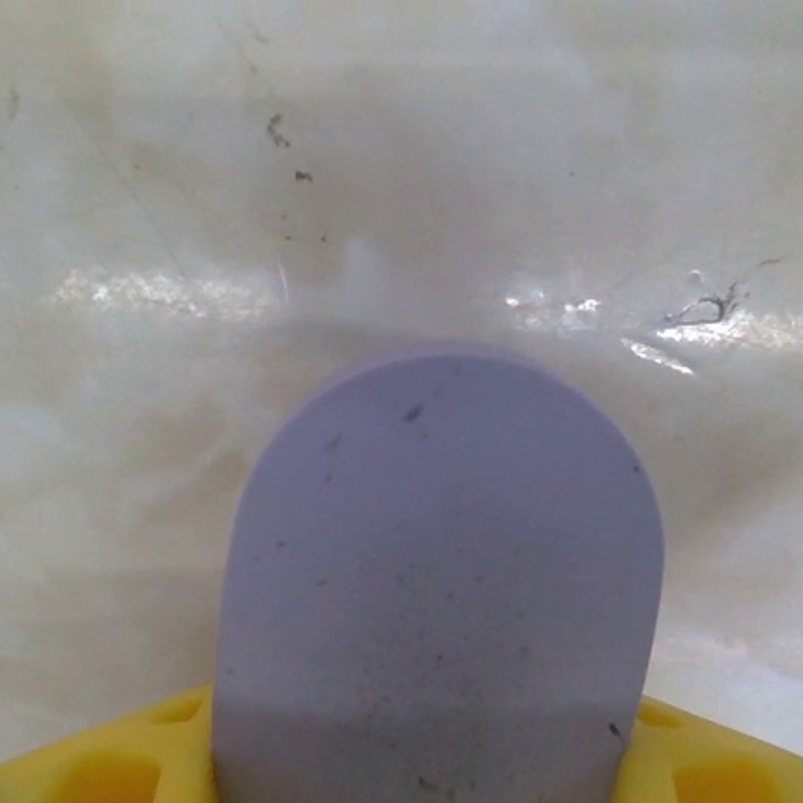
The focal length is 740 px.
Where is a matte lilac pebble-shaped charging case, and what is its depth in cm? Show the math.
Pixel: (444, 569)
Edges: (221, 608), (650, 644)
Span in pixels = sqrt((650 - 221)^2 + (644 - 608)^2) = 431 px
Real span ≈ 4.0 cm
Depth = focal length * real span / span in pixels = 740 * 4.0 / 431 = 6.9 cm
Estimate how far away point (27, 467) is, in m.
0.10
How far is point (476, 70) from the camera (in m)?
0.09
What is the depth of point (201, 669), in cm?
10.3
